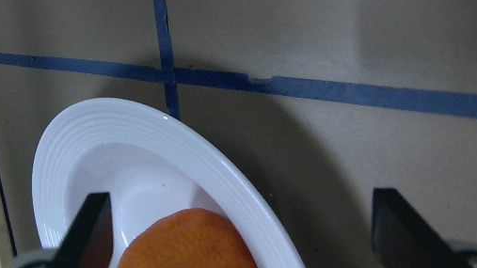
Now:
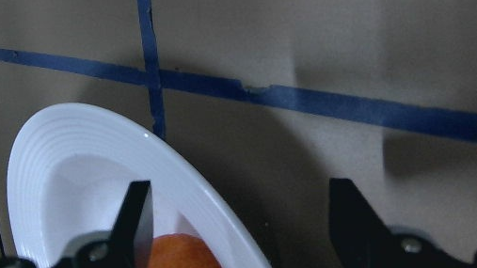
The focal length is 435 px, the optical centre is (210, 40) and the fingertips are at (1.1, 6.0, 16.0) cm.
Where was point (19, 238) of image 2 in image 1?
[42, 227]
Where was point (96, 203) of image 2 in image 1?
[115, 190]
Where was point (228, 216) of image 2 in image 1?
[245, 184]
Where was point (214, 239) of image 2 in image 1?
[231, 205]
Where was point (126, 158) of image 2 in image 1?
[150, 143]
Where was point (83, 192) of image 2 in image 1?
[102, 181]
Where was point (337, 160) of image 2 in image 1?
[329, 135]
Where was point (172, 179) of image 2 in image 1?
[192, 155]
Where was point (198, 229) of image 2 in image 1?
[215, 198]
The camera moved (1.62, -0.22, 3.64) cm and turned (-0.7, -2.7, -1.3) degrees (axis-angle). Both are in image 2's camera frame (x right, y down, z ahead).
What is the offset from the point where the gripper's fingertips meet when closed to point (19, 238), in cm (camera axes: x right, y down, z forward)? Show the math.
Same point in image 1: (42, 227)
Lens distortion: small
Corrected for the turn = (42, 227) rotated by (0.7, 2.7, 1.3) degrees = (62, 214)
Parallax in x = 62 - 19 = 43 px
Pixels from centre = 62 - 210 = -148 px
Depth = (focal length * move right - pixels from centre * move ahead) / parallax = (435 * 1.62 - (-148) * 3.64) / 43 = (704.7 - (-538.72)) / 43 = 1243.42 / 43 = 28.9 cm
Right of the camera = (x - centre x) * depth / focal length = (19 - 210) * 28.9 / 435 = -12.7 cm
Down from the camera = (y - centre y) * depth / focal length = (238 - 40) * 28.9 / 435 = 13.2 cm
Offset = (right, down, depth) - fingertips = (-12.7, 13.2, 28.9) - (1.1, 6.0, 16.0) = (-13.8, 7.2, 12.9) cm
Would closing now pinch that exact spot? no
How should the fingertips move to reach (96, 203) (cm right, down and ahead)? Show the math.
Same point in image 1: (115, 190)
Lens distortion: small
Corrected for the turn = (115, 190) rotated by (0.7, 2.7, 1.3) degrees = (133, 181)
Parallax in x = 133 - 96 = 37 px
Pixels from centre = 133 - 210 = -77 px
Depth = (focal length * move right - pixels from centre * move ahead) / parallax = (435 * 1.62 - (-77) * 3.64) / 37 = (704.7 - (-280.28)) / 37 = 984.98 / 37 = 26.6 cm
Right of the camera = (x - centre x) * depth / focal length = (96 - 210) * 26.6 / 435 = -7.0 cm
Down from the camera = (y - centre y) * depth / focal length = (203 - 40) * 26.6 / 435 = 10.0 cm
Offset = (right, down, depth) - fingertips = (-7.0, 10.0, 26.6) - (1.1, 6.0, 16.0) = (-8.1, 4.0, 10.6) cm
Would closing now pinch that exact spot? no
